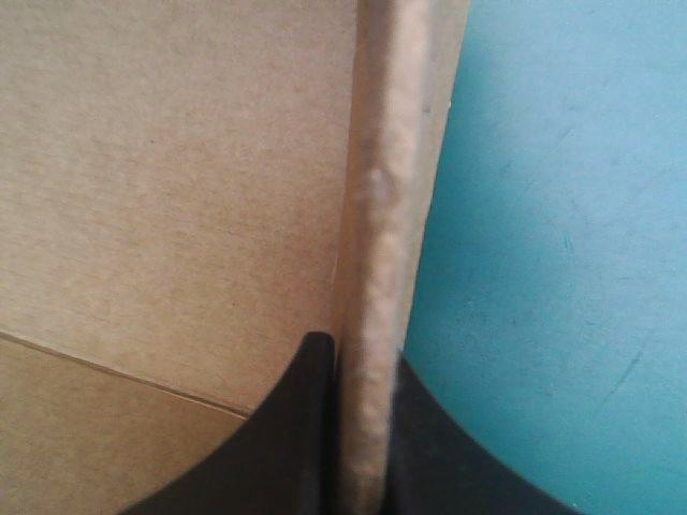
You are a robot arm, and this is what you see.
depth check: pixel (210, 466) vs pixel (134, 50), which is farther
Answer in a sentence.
Pixel (134, 50), it's more distant.

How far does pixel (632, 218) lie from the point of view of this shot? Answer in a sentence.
The camera is 8.0 inches from pixel (632, 218).

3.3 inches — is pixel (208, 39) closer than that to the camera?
no

